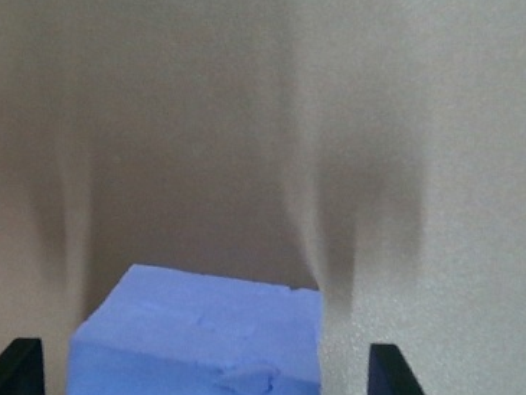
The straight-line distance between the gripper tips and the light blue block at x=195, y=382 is 2 in.
